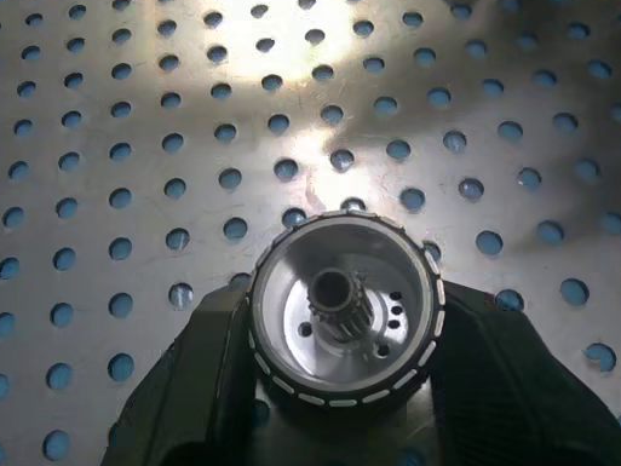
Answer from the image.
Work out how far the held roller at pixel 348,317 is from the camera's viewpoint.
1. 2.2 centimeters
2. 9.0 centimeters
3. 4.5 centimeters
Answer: 2
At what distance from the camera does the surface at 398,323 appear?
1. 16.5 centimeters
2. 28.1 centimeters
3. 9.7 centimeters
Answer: 3
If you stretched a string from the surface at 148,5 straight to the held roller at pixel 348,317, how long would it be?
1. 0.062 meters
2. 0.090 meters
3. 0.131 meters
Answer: 3
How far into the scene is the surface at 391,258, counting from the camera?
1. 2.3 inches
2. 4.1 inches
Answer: 2
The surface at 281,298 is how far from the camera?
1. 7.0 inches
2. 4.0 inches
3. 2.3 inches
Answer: 2
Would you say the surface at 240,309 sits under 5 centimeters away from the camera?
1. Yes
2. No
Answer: 2
